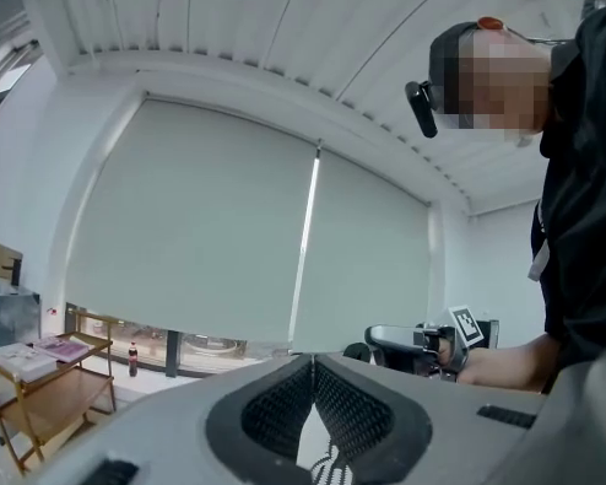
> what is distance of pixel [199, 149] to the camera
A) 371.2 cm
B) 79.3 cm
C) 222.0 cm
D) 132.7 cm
D) 132.7 cm
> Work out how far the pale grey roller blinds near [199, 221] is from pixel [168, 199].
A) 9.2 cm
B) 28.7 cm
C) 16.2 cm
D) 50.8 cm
B) 28.7 cm
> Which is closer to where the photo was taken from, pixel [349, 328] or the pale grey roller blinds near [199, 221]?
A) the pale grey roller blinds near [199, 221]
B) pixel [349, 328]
A) the pale grey roller blinds near [199, 221]
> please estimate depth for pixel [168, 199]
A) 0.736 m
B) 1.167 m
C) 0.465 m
B) 1.167 m
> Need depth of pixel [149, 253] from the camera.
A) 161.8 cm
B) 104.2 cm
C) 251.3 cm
B) 104.2 cm
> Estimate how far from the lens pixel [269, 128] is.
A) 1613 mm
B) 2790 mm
A) 1613 mm
